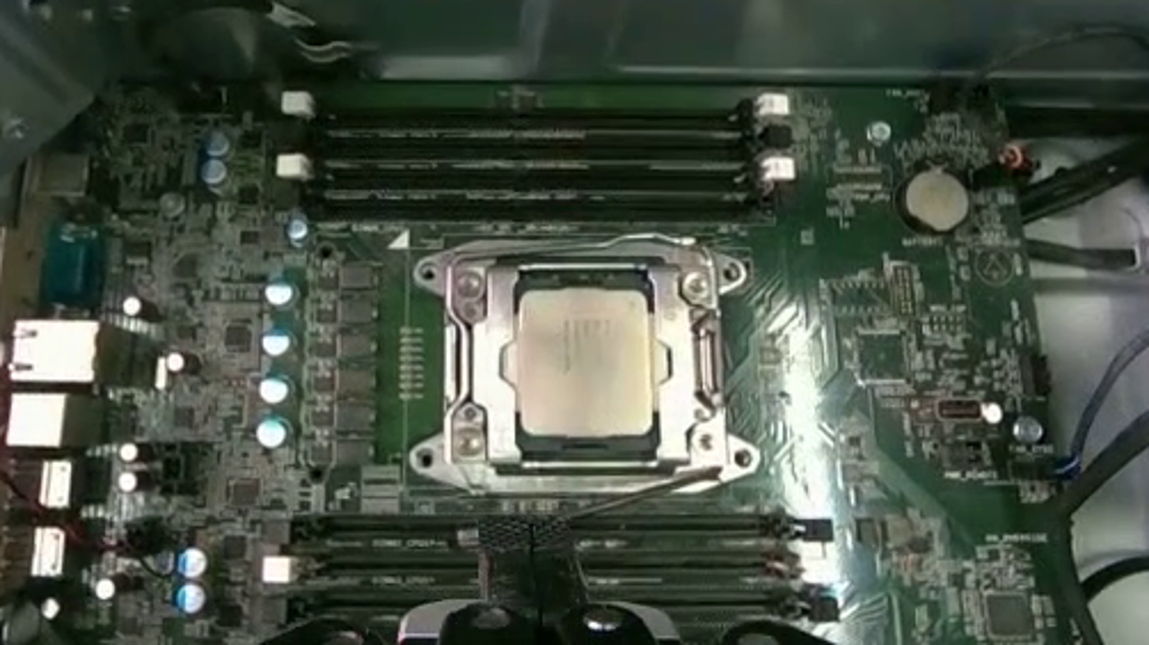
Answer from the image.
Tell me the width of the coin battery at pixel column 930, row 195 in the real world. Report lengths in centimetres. 2.1 cm.
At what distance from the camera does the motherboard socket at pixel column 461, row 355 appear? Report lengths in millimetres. 272 mm.
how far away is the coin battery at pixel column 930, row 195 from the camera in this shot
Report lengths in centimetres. 28.5 cm.
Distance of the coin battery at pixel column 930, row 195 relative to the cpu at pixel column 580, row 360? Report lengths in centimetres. 12.4 cm.
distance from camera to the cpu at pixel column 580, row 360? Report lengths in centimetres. 26.8 cm.
